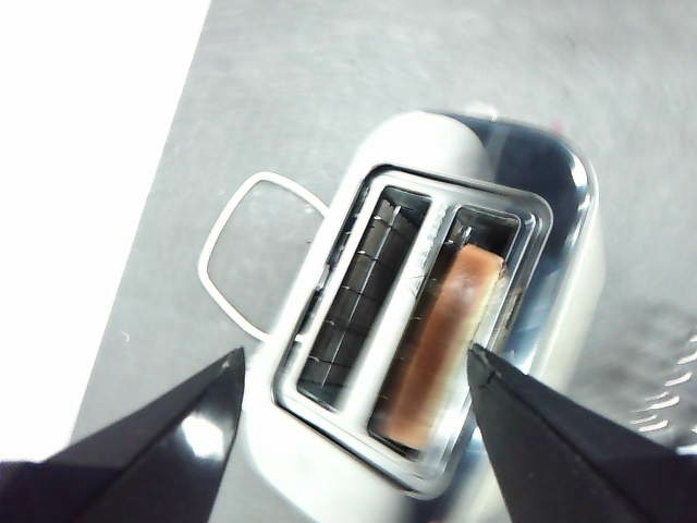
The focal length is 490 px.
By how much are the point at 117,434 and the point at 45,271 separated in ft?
1.924

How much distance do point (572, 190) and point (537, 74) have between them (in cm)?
27.1

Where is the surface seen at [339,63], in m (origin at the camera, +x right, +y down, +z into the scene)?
(-0.021, -0.236, 0.591)

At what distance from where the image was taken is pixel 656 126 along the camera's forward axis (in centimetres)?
41.9

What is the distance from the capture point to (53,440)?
622 mm

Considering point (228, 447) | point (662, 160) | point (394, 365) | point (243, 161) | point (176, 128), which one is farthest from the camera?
point (176, 128)

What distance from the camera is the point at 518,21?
50.2cm

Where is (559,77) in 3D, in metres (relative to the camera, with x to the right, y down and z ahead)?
(0.191, -0.174, 0.469)

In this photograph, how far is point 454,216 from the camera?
0.944ft

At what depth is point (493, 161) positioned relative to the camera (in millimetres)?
283

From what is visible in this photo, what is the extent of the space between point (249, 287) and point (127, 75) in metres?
0.301

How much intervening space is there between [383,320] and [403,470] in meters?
0.081

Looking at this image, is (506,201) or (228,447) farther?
(506,201)

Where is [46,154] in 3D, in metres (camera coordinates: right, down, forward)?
(-0.343, -0.119, 0.549)

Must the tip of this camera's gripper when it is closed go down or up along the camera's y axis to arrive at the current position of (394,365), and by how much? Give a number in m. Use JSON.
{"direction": "down", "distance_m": 0.032}

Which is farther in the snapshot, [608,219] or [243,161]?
[243,161]

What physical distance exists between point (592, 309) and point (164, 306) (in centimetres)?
49.1

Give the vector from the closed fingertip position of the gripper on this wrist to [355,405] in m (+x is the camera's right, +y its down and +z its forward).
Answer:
(-0.001, 0.055, 0.148)

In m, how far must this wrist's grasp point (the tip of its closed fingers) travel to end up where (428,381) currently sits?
0.137

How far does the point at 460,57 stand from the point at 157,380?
50.9 cm

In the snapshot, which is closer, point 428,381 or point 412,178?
point 428,381

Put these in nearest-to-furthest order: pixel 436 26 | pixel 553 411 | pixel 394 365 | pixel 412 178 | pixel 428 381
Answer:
pixel 553 411 → pixel 428 381 → pixel 394 365 → pixel 412 178 → pixel 436 26

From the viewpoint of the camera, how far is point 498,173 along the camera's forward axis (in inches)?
11.00

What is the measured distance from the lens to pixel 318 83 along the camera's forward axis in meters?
0.598

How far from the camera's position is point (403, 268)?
0.974 ft

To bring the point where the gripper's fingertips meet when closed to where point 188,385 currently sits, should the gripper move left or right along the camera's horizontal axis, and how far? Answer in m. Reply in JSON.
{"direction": "left", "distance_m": 0.036}

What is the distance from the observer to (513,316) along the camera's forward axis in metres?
0.254
